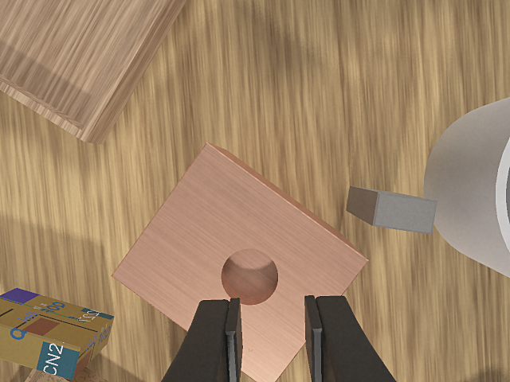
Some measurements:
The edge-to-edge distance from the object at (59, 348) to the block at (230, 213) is 5 cm.
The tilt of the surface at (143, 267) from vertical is 90 degrees.
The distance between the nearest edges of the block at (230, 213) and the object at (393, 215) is 1 cm.
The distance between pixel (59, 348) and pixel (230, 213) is 11 cm.
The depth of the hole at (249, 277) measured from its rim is 1 cm.
